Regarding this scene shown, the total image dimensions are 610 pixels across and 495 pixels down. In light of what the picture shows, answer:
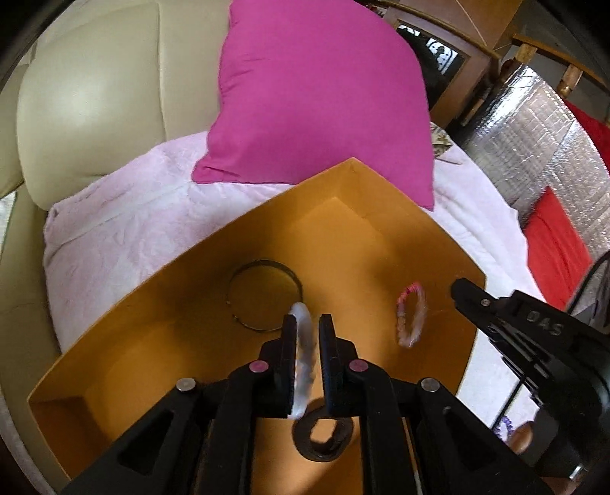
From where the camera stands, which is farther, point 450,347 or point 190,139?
point 190,139

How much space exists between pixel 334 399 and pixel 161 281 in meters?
0.118

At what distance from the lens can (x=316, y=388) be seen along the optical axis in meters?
0.156

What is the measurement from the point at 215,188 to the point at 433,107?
786 millimetres

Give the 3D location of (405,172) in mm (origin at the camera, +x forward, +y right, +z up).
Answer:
(306, 149, 131)

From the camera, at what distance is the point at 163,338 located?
14.7 cm

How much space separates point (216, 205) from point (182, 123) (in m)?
0.140

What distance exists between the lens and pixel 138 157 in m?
0.213

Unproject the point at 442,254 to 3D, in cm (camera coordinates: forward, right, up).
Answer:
(22.6, 15.2, 0.7)

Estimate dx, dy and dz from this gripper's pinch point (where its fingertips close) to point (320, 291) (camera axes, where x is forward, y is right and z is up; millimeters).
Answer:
(72, 14, 8)

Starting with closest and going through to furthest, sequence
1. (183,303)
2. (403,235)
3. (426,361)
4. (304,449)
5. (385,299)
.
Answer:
(304,449)
(183,303)
(426,361)
(385,299)
(403,235)

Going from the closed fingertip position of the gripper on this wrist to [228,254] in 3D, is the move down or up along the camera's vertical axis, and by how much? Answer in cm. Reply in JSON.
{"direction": "up", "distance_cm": 4.0}

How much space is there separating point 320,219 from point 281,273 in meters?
0.082

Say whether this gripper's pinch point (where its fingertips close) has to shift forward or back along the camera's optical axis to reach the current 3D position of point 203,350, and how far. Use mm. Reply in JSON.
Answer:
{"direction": "forward", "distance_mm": 21}

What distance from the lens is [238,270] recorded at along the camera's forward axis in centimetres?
19.2

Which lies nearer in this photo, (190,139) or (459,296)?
(459,296)

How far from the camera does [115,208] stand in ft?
0.625

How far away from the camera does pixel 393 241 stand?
260 millimetres

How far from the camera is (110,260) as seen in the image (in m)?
0.168

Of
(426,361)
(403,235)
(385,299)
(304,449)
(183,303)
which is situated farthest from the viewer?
(403,235)

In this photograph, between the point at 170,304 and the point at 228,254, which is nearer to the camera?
the point at 170,304

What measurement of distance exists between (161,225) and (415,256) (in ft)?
0.910

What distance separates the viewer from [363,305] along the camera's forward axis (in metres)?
0.207

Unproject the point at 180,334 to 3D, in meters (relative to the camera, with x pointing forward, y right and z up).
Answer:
(0.152, -0.093, -0.055)

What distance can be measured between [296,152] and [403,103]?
0.196 metres

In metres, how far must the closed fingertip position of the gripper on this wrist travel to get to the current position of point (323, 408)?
0.075

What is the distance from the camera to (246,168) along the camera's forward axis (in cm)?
23.1
